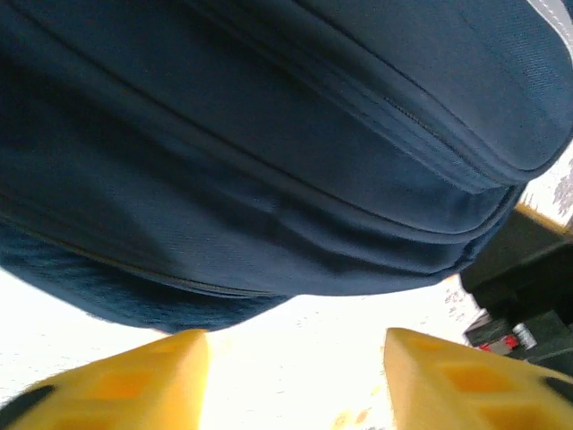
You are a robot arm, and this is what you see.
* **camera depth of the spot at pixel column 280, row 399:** 11.8 in
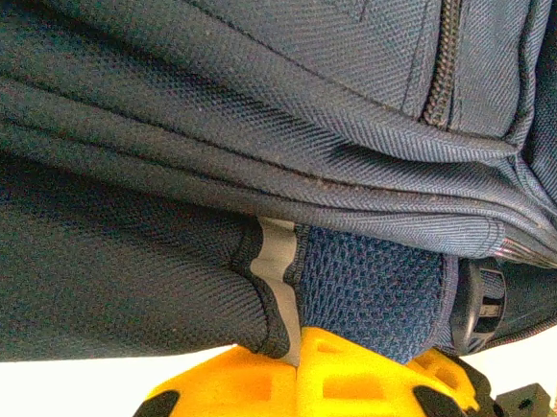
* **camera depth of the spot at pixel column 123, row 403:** 5.8 in
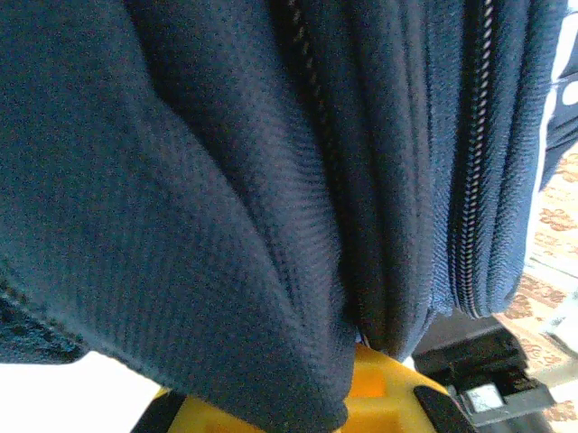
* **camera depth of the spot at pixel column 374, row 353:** 3.0 in
